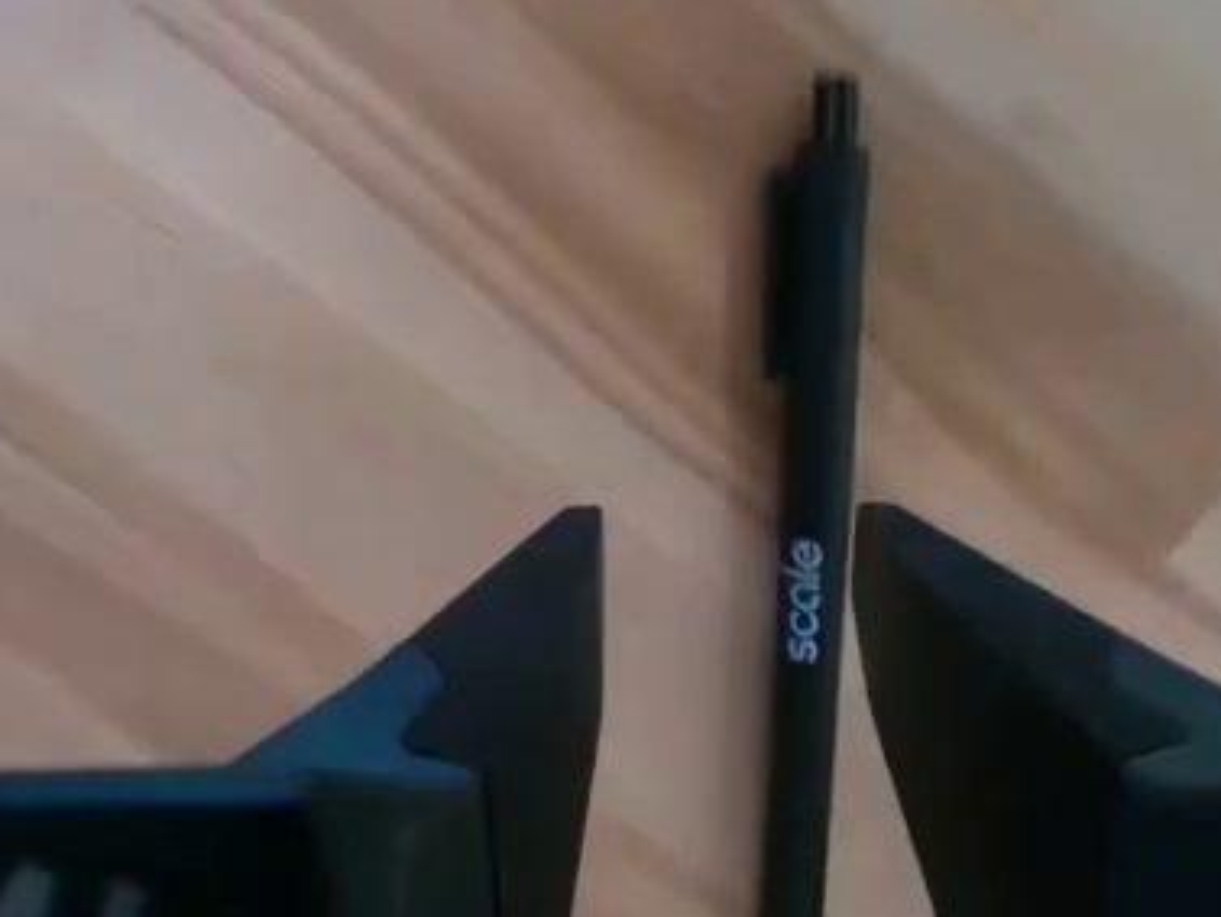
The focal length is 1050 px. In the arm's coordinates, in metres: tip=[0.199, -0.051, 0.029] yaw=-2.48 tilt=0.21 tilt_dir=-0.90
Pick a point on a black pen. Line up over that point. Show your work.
Black pen: at (821, 189)
Going straight down, the gripper lands at: (715, 445)
Gap right in the picture: about 0.014 m
Gap up in the picture: about 0.037 m
Picture right, in the arm's axes = (cos(yaw), sin(yaw)) = (cos(-2.48), sin(-2.48)) = (-0.789, -0.614)
Picture up, in the arm's axes = (-sin(yaw), cos(yaw)) = (0.614, -0.789)
Move = gap right * picture right + gap up * picture up = 0.014 * (-0.789, -0.614) + 0.037 * (0.614, -0.789) = (0.012, -0.038) m
Target = tip + move = (0.199, -0.051) + (0.012, -0.038) = (0.211, -0.089) m
Distance to move = sqrt(0.012^2 + (-0.038)^2) = 0.040 m
Lined up to begin with (within 0.02 m)? 0.040 >= 0.02, so no
